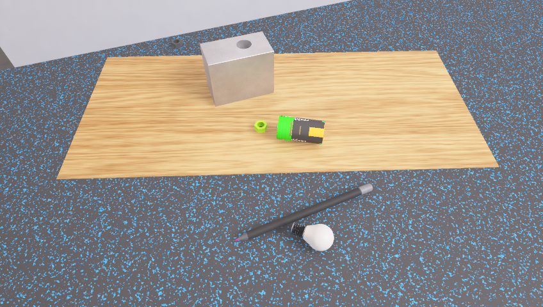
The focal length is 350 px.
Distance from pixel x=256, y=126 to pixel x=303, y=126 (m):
0.057
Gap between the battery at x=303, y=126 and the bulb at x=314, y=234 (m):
0.098
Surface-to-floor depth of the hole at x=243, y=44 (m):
0.009
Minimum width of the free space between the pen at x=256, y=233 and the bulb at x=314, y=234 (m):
0.006
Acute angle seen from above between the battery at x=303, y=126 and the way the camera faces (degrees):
81
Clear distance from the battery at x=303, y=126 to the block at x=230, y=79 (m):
0.057
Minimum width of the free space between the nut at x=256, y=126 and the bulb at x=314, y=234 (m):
0.122
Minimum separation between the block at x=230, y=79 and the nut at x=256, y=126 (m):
0.046
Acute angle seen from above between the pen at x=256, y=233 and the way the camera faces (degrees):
67
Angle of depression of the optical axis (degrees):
52
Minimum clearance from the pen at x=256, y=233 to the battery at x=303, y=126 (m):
0.061
